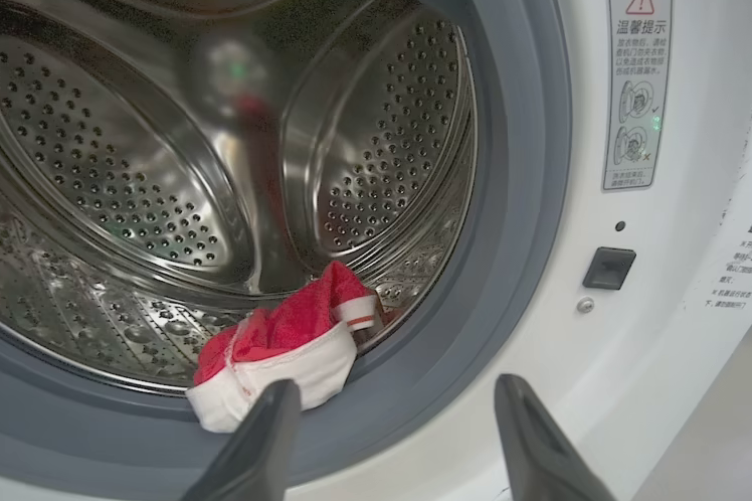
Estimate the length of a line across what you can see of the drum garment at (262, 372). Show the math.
Actual span ≈ 13.4 cm
Edge pixels: (196, 414), (379, 300)
Apparent span = √((379 − 196)² + (414 − 300)²) = 216 px
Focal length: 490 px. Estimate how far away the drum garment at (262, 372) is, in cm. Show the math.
Distance from the camera = focal length × actual span ÷ apparent span = 490 × 13.4 ÷ 216 = 30.4 cm
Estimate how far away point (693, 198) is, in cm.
22.4
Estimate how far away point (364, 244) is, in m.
0.577
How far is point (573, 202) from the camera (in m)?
0.221
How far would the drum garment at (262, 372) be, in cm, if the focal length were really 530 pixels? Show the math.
Distance from the camera = focal length × actual span ÷ apparent span = 530 × 13.4 ÷ 216 = 32.9 cm
